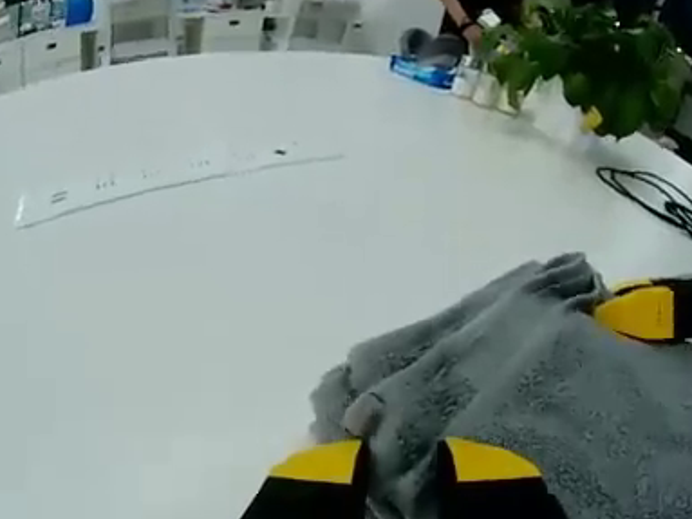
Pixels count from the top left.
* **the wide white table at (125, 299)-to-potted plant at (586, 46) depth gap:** 26.3 cm
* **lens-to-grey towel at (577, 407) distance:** 11.0 cm
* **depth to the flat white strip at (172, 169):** 29.6 cm
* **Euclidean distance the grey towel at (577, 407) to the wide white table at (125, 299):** 21.5 cm
